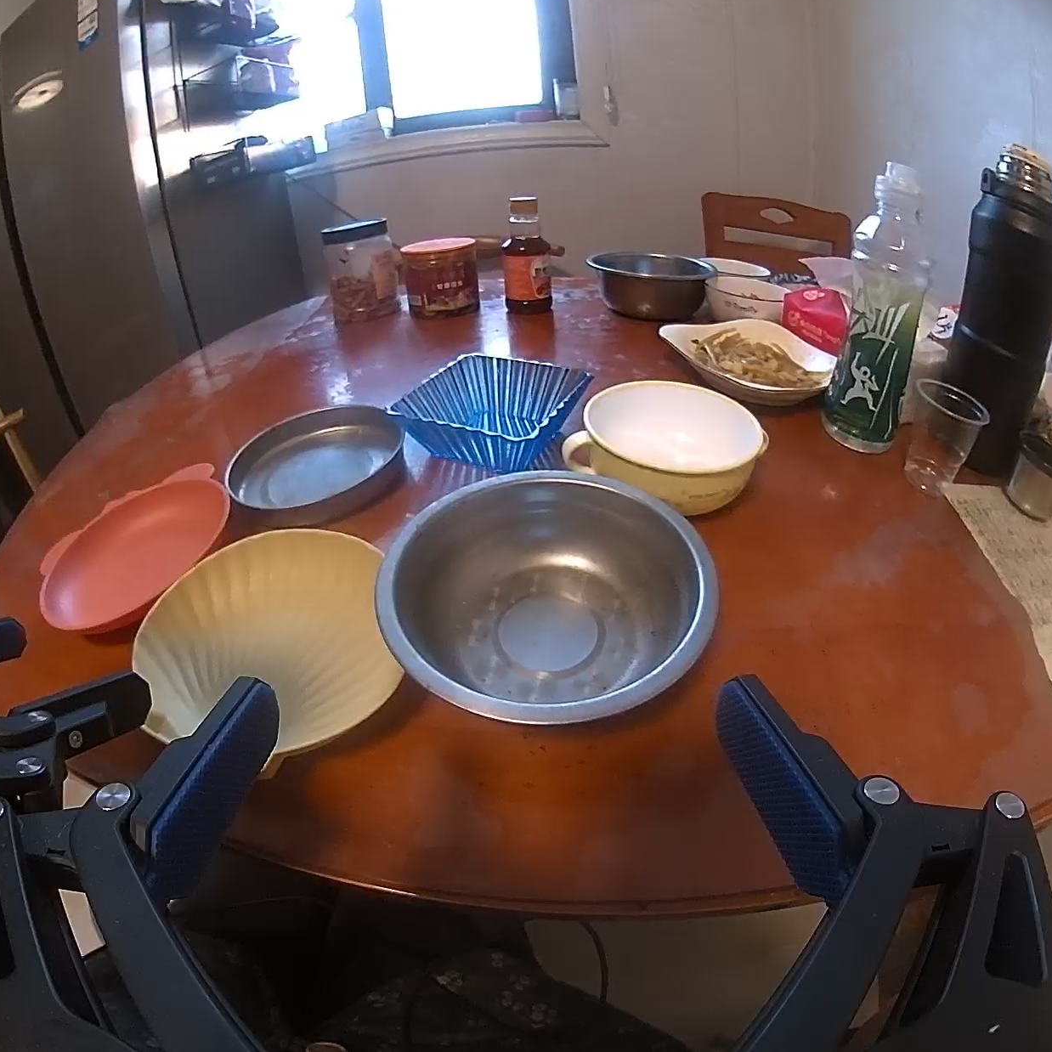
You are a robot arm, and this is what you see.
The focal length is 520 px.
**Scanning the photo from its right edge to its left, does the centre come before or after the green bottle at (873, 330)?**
after

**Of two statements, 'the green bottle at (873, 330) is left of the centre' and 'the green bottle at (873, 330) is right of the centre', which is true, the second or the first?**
the second

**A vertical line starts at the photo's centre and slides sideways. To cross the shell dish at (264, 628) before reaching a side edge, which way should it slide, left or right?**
left

